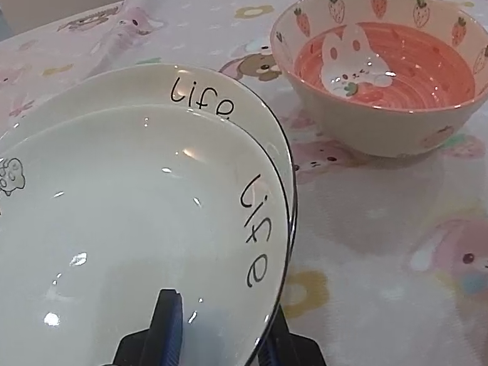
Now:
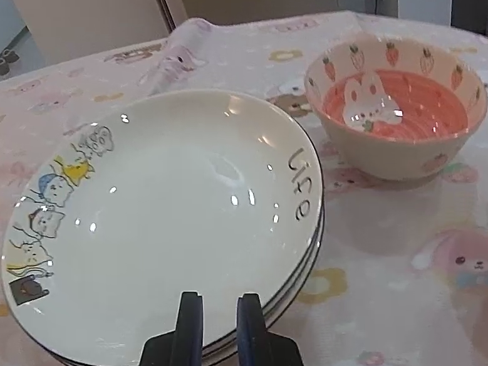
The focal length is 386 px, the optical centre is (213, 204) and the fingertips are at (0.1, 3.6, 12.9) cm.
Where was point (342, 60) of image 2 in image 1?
[319, 11]
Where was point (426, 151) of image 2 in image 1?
[426, 123]
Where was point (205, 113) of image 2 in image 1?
[148, 95]
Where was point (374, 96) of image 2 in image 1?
[358, 53]
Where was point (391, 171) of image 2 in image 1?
[381, 146]
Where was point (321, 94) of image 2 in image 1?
[293, 53]
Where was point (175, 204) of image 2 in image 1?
[118, 194]
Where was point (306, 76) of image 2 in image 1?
[273, 31]
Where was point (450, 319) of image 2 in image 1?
[455, 335]
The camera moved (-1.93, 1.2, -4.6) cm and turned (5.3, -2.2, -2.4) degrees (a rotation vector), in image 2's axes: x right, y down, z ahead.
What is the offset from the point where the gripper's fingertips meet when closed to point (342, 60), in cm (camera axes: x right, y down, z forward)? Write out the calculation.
Same point in image 1: (319, 11)
Lens distortion: too large to triangulate
Depth ≈ 26.1 cm
Right of the camera ≈ 9.6 cm
Down from the camera ≈ -10.7 cm
Offset = (right, down, depth) − fingertips = (9.6, -10.7, 26.1) − (0.1, 3.6, 12.9) = (9.5, -14.3, 13.2) cm
Between the fingers? no
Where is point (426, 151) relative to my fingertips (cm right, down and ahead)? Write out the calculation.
Same point in image 1: (426, 123)
Lens distortion: too large to triangulate
Depth ≈ 18.6 cm
Right of the camera ≈ 11.6 cm
Down from the camera ≈ -2.9 cm
Offset = (right, down, depth) − fingertips = (11.6, -2.9, 18.6) − (0.1, 3.6, 12.9) = (11.5, -6.5, 5.7) cm
Between the fingers? no
